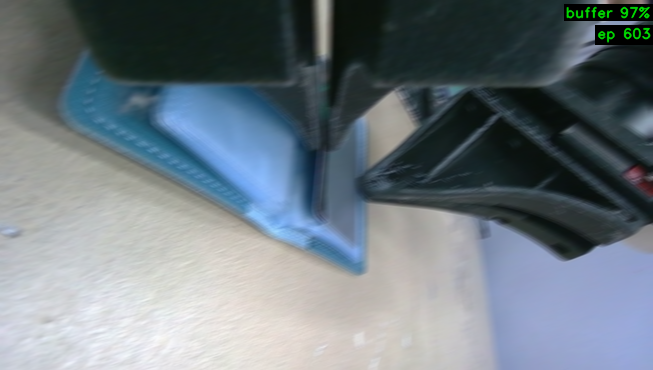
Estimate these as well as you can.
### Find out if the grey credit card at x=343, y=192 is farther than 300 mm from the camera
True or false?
false

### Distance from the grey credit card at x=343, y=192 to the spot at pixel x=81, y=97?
around 114 mm

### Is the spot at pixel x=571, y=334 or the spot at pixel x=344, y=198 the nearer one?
the spot at pixel x=344, y=198

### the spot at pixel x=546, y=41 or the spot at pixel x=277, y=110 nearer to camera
the spot at pixel x=546, y=41

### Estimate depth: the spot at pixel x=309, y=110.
around 96 mm

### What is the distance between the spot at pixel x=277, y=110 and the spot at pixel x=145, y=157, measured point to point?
around 58 mm

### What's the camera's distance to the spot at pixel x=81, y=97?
around 78 mm

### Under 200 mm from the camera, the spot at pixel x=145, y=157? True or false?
true

